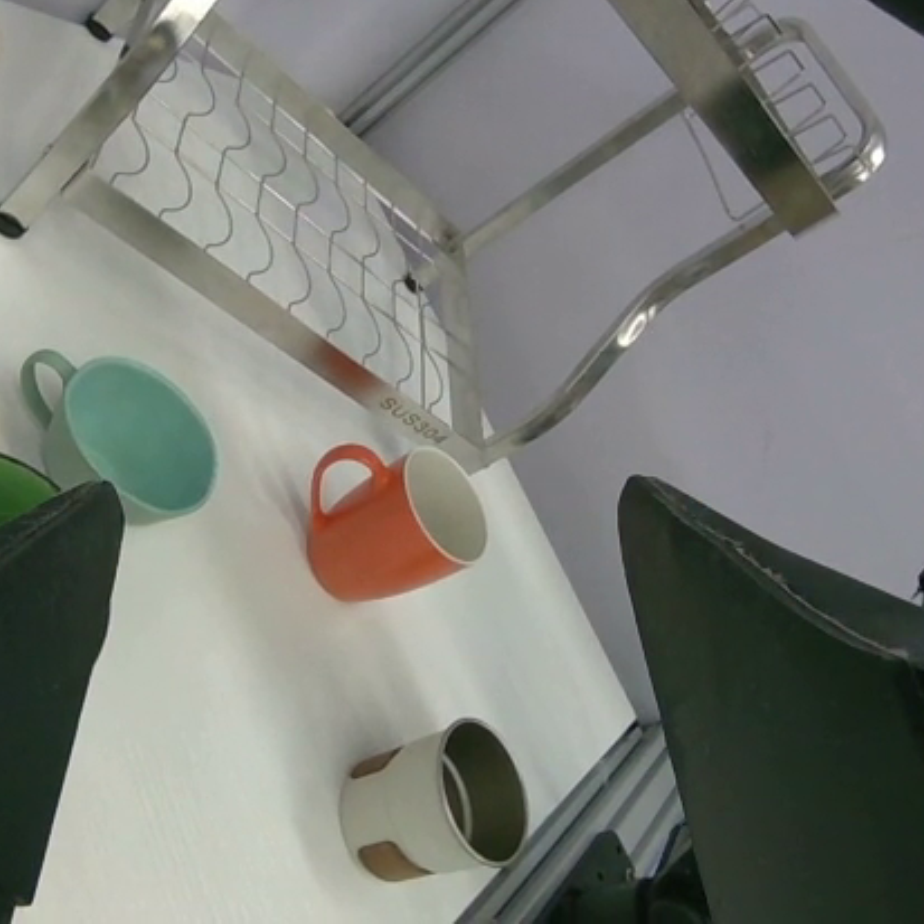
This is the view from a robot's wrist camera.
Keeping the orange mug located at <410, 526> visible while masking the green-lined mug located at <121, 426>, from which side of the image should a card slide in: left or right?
Left
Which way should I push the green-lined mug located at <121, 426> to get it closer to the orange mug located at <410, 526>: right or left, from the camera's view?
Right
